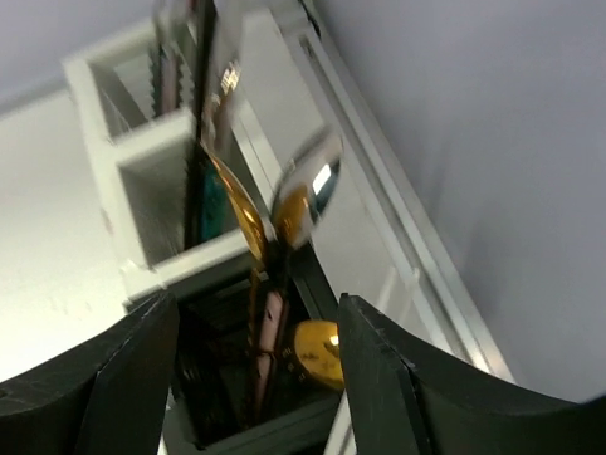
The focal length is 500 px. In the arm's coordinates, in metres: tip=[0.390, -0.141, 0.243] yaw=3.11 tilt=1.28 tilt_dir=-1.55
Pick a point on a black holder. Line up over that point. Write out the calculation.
Black holder: at (235, 451)
Where the gripper would land: (293, 367)
Gap right in the image ≈ -0.028 m
Gap up in the image ≈ -0.040 m
Image right, in the arm's axes = (cos(yaw), sin(yaw)) = (cos(3.11), sin(3.11)) = (-1.000, 0.032)
Image up, in the arm's axes = (-sin(yaw), cos(yaw)) = (-0.032, -1.000)
Move = gap right · image right + gap up · image up = -0.028 · (-1.000, 0.032) + (-0.040) · (-0.032, -1.000) = (0.029, 0.039) m
Target = tip + move = (0.390, -0.141) + (0.029, 0.039) = (0.419, -0.102) m
Length of the move = √(0.029² + 0.039²) = 0.049 m
Already lined up (within 0.02 m)? 0.049 ≥ 0.02, so no
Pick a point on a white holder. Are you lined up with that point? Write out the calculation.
White holder: at (152, 175)
Where the gripper would land: (293, 367)
Gap right in the image ≈ -0.088 m
Gap up in the image ≈ 0.124 m
Image right, in the arm's axes = (cos(yaw), sin(yaw)) = (cos(3.11), sin(3.11)) = (-1.000, 0.032)
Image up, in the arm's axes = (-sin(yaw), cos(yaw)) = (-0.032, -1.000)
Move = gap right · image right + gap up · image up = -0.088 · (-1.000, 0.032) + 0.124 · (-0.032, -1.000) = (0.084, -0.127) m
Target = tip + move = (0.390, -0.141) + (0.084, -0.127) = (0.474, -0.268) m
Length of the move = √(0.084² + (-0.127)²) = 0.152 m
Lined up (within 0.02 m)? 0.152 ≥ 0.02, so no
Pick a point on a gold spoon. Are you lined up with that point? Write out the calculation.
Gold spoon: at (312, 351)
Where the gripper would land: (293, 367)
Gap right in the image ≈ 0.011 m
Gap up in the image ≈ 0.006 m
Image right, in the arm's axes = (cos(yaw), sin(yaw)) = (cos(3.11), sin(3.11)) = (-1.000, 0.032)
Image up, in the arm's axes = (-sin(yaw), cos(yaw)) = (-0.032, -1.000)
Move = gap right · image right + gap up · image up = 0.011 · (-1.000, 0.032) + 0.006 · (-0.032, -1.000) = (-0.011, -0.006) m
Target = tip + move = (0.390, -0.141) + (-0.011, -0.006) = (0.379, -0.147) m
Length of the move = √((-0.011)² + (-0.006)²) = 0.013 m
Lined up (within 0.02 m)? 0.013 < 0.02, so yes
